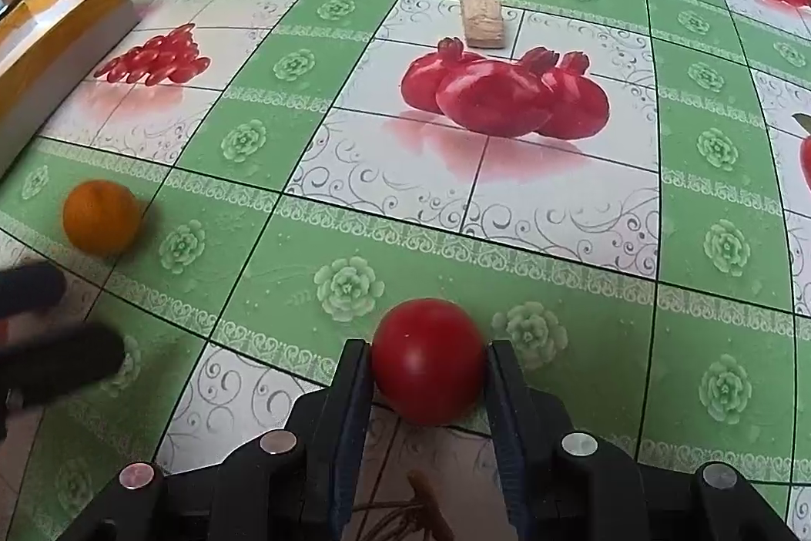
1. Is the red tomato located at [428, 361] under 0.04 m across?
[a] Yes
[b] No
a
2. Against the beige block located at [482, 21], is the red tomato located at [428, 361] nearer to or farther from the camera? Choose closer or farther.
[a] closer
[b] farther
a
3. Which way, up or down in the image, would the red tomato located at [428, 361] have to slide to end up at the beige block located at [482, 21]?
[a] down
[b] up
b
